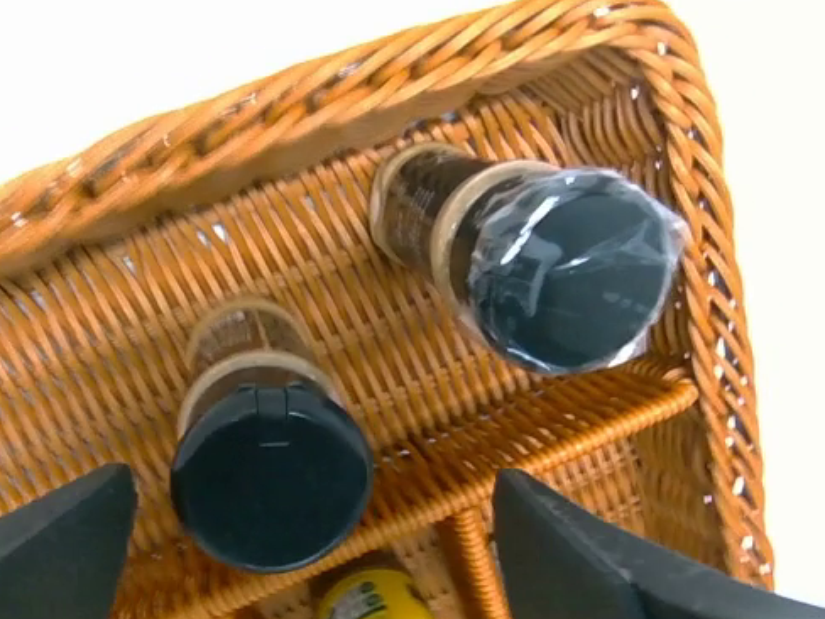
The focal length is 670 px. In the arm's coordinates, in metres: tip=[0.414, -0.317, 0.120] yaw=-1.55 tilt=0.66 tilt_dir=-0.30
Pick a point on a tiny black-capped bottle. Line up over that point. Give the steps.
Tiny black-capped bottle: pixel (271, 477)
Going straight down, the gripper lands at: (309, 481)
Gap right in the image: about -0.011 m
Gap up in the image: about 0.008 m
Image right, in the arm's axes = (cos(yaw), sin(yaw)) = (cos(-1.55), sin(-1.55)) = (0.021, -1.000)
Image up, in the arm's axes = (-sin(yaw), cos(yaw)) = (1.000, 0.021)
Move = gap right * image right + gap up * image up = -0.011 * (0.021, -1.000) + 0.008 * (1.000, 0.021) = (0.008, 0.011) m
Target = tip + move = (0.414, -0.317) + (0.008, 0.011) = (0.422, -0.306) m
Length of the move = sqrt(0.008^2 + 0.011^2) = 0.014 m
Lined up already (within 0.02 m)? 0.014 < 0.02, so yes
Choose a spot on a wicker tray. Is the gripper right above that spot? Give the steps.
Wicker tray: pixel (229, 122)
Going straight down, the gripper lands at: (309, 481)
Gap right in the image: about -0.012 m
Gap up in the image: about 0.080 m
Image right, in the arm's axes = (cos(yaw), sin(yaw)) = (cos(-1.55), sin(-1.55)) = (0.021, -1.000)
Image up, in the arm's axes = (-sin(yaw), cos(yaw)) = (1.000, 0.021)
Move = gap right * image right + gap up * image up = -0.012 * (0.021, -1.000) + 0.080 * (1.000, 0.021) = (0.080, 0.014) m
Target = tip + move = (0.414, -0.317) + (0.080, 0.014) = (0.494, -0.303) m
Length of the move = sqrt(0.080^2 + 0.014^2) = 0.081 m
Lined up (within 0.02 m)? 0.081 >= 0.02, so no
